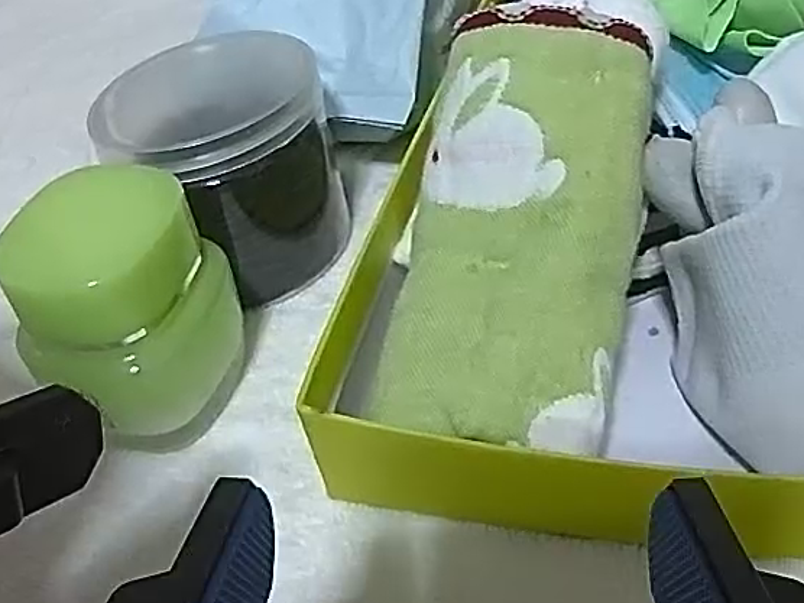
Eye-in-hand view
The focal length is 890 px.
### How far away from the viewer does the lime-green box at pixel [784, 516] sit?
roughly 6.6 inches

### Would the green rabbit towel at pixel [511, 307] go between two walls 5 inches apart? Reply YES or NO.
YES

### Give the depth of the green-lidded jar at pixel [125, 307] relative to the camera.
roughly 7.6 inches

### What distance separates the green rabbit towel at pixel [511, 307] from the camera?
roughly 7.4 inches

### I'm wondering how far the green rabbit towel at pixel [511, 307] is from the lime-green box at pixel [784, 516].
roughly 2.9 inches

